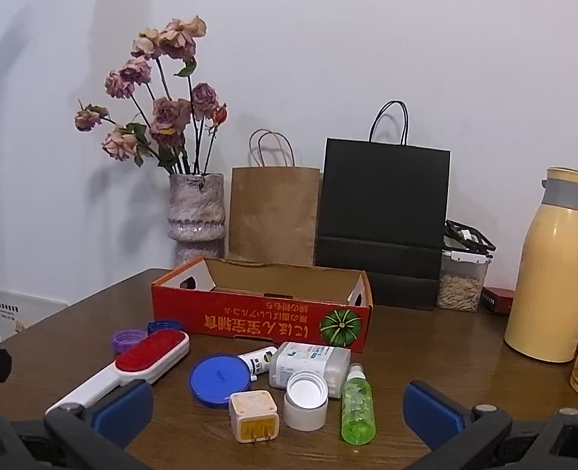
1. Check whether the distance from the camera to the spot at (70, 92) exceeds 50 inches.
no
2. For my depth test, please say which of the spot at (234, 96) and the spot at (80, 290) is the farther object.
the spot at (80, 290)
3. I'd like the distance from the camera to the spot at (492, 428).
2.8 inches
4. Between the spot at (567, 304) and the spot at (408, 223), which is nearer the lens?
the spot at (567, 304)
